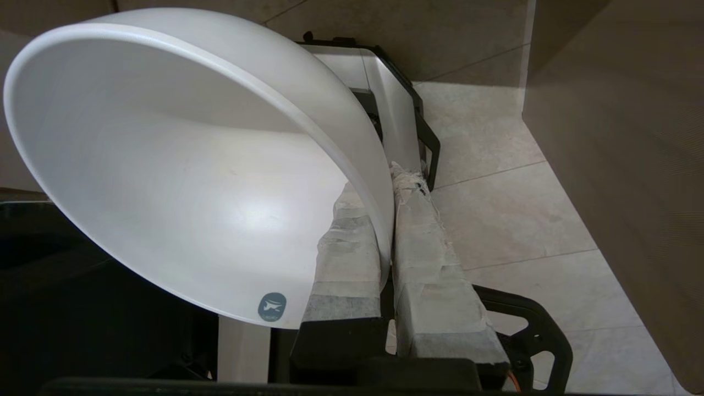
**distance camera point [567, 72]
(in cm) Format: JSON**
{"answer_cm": 58.2}

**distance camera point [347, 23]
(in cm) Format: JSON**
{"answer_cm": 102.2}

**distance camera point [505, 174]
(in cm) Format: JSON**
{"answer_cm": 108.3}

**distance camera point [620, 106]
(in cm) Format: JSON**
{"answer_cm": 38.5}

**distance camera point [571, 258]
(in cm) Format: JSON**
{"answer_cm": 114.8}

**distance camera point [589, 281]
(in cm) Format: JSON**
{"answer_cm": 116.9}

